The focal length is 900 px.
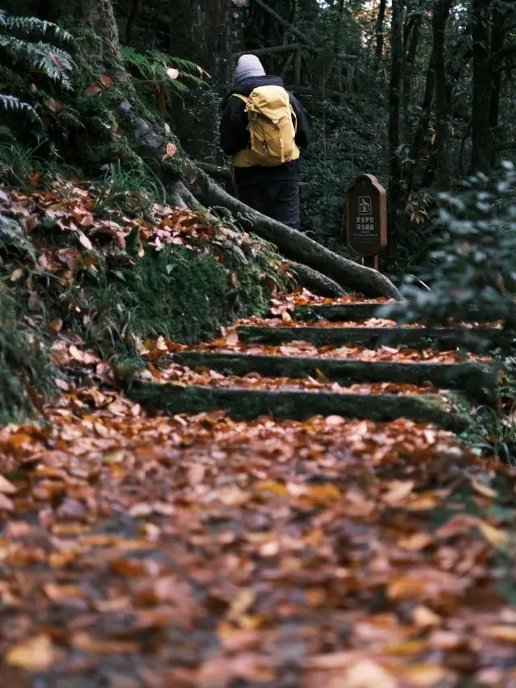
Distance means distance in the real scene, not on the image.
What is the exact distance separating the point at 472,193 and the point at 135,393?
2.14 meters

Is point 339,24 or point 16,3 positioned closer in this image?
point 16,3

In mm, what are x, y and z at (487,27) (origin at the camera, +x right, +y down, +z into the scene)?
(3206, -4428, 12602)

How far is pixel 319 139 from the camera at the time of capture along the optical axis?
1514 centimetres

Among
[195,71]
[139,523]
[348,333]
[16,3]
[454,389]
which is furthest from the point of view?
[195,71]

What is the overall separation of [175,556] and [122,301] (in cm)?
335

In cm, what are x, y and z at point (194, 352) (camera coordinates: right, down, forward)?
(-40, 5, 572)

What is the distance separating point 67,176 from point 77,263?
1691mm

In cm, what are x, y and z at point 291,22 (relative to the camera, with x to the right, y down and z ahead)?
(61, -585, 1641)

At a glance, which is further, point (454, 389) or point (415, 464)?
point (454, 389)

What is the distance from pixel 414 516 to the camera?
9.68ft

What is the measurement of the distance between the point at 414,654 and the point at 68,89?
614cm

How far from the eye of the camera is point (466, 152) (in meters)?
17.2

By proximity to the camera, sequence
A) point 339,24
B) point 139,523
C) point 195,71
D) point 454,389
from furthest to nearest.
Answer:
point 339,24 > point 195,71 > point 454,389 > point 139,523

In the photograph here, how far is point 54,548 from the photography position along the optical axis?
8.98 ft

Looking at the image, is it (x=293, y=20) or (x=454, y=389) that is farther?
(x=293, y=20)

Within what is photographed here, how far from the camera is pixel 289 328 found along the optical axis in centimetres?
632

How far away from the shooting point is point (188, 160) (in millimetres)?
7934

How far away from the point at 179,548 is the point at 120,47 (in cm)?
670

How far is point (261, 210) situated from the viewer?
8.57 m

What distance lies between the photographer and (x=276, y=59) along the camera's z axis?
16188 mm

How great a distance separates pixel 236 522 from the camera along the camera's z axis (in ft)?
9.63

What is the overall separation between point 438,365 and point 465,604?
301 centimetres
